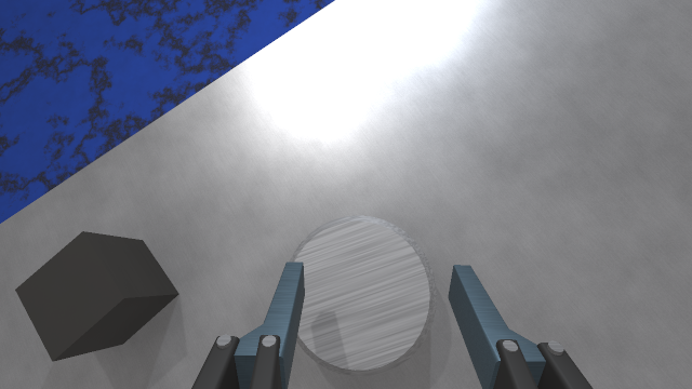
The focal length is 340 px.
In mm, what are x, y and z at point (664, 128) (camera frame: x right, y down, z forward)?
(200, -42, 216)

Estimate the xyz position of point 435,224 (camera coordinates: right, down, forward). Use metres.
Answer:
(0.057, 0.019, 0.222)

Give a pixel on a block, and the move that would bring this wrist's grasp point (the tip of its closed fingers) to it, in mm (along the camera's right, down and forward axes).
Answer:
(94, 294), offset (-153, 14, 26)

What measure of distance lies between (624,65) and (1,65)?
2.09m

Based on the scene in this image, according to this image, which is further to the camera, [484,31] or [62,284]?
[484,31]

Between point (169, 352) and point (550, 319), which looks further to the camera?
point (169, 352)

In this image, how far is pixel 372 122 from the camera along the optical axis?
244 millimetres

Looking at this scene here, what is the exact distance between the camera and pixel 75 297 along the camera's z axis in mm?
191

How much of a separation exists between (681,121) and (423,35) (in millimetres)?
174

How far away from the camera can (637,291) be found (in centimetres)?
19.7

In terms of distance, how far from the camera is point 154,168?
0.853ft

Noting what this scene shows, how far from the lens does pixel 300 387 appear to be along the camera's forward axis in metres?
0.21

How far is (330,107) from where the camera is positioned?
0.825 ft

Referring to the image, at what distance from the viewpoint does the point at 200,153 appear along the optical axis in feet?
0.84

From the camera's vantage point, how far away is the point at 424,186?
228mm

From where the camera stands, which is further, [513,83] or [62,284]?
[513,83]

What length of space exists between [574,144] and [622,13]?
104 mm

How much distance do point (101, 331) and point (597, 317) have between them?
0.930 feet
